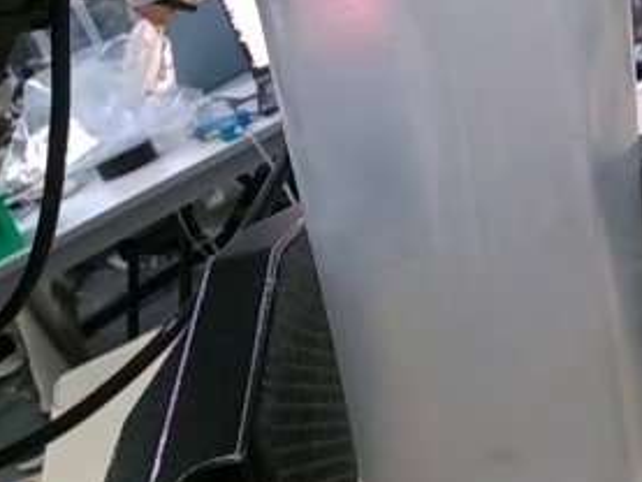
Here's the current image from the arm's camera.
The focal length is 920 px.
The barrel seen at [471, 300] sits 3 inches from the camera.
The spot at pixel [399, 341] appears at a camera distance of 3 inches.
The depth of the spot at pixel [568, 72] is 3 inches.
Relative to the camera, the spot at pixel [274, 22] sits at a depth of 3 inches.
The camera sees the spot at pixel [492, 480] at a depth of 3 inches.
